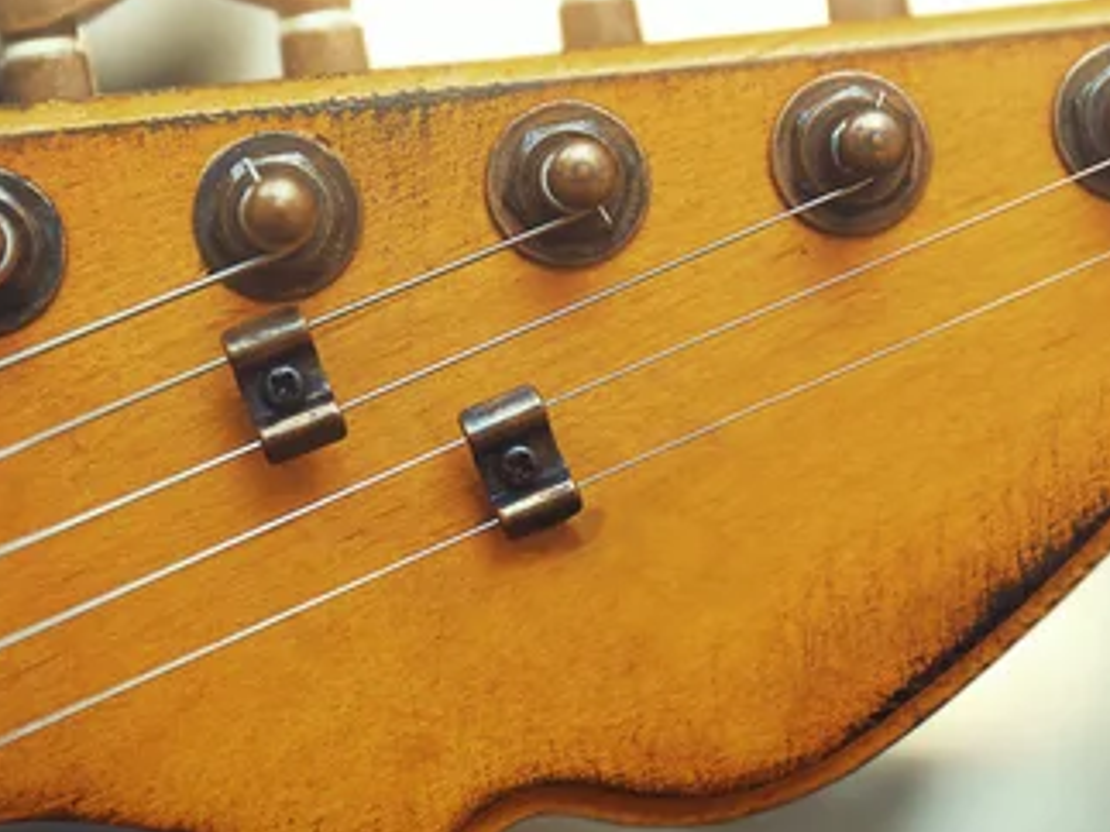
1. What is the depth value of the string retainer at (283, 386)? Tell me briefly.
It's about 17.5 centimetres away.
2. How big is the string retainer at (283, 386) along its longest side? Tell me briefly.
Probably 1.2 centimetres.
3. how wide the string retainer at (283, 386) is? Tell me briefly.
Close to 0.7 centimetres.
